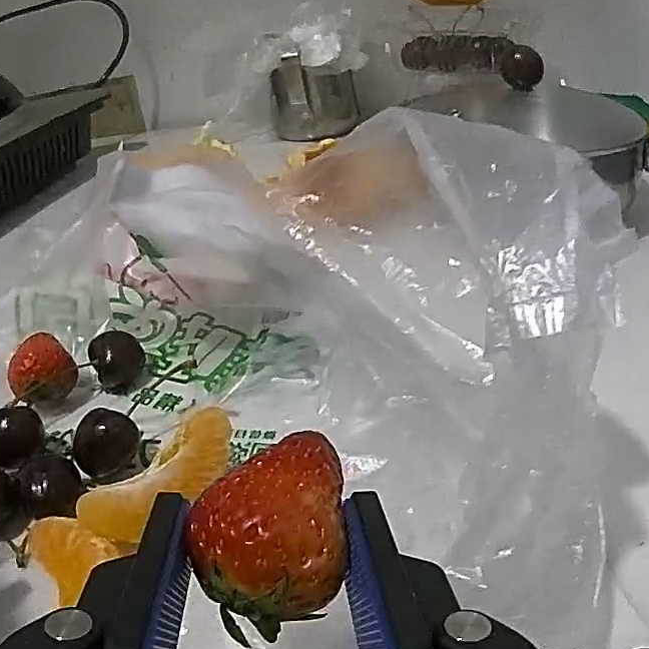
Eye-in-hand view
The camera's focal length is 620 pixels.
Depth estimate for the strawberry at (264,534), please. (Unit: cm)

I'd say 10.5 centimetres.

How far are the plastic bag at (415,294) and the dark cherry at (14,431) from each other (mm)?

That's roughly 169 millimetres.

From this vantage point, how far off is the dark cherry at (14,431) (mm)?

Close to 242 millimetres.

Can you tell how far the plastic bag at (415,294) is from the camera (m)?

About 0.190 metres from the camera.

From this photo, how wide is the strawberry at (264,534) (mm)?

Close to 30 millimetres.

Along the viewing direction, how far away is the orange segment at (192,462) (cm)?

About 20.9 centimetres from the camera.

